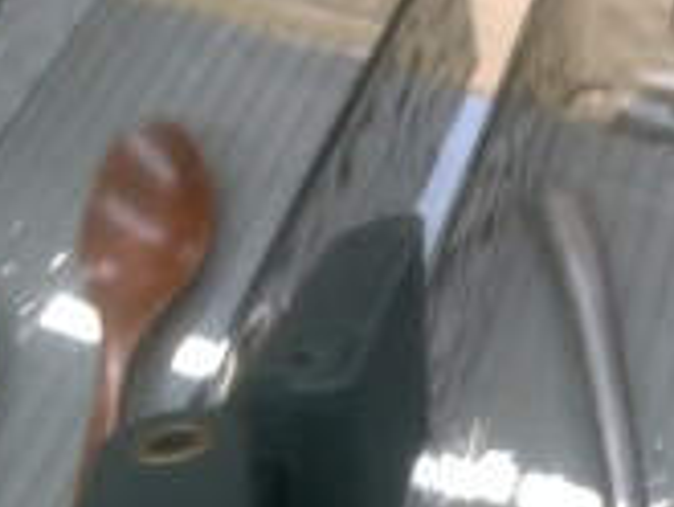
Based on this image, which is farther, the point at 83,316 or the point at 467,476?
the point at 83,316

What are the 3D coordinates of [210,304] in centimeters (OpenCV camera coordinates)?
(-3.7, 1.6, 29.3)

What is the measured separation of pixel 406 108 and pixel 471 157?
0.051 meters

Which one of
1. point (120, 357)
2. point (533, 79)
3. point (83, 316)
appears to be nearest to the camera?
point (533, 79)

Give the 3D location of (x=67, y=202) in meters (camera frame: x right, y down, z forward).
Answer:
(-0.086, -0.017, 0.322)

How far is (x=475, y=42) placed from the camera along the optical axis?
0.304 metres

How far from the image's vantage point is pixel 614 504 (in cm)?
23.8

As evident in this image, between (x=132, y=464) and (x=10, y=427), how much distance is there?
0.236 m

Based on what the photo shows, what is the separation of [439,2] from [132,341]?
0.436 ft

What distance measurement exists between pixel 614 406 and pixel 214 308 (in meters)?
0.127

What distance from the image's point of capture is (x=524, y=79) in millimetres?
241

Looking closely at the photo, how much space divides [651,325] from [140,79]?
7.89 inches

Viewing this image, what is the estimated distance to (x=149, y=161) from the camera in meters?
0.294

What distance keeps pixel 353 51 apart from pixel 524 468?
16.2cm

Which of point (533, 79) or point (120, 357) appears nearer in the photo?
point (533, 79)

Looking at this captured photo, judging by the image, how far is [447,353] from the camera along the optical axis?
24.2 cm

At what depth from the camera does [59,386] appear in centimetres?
29.2

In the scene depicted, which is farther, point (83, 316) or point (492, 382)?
point (83, 316)

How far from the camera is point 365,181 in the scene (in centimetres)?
24.7

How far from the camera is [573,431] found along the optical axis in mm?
250

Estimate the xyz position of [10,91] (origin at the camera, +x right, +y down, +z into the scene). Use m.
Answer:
(-0.109, -0.056, 0.339)

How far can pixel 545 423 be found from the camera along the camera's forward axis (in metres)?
0.253

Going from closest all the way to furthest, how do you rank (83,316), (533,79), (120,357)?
(533,79)
(120,357)
(83,316)
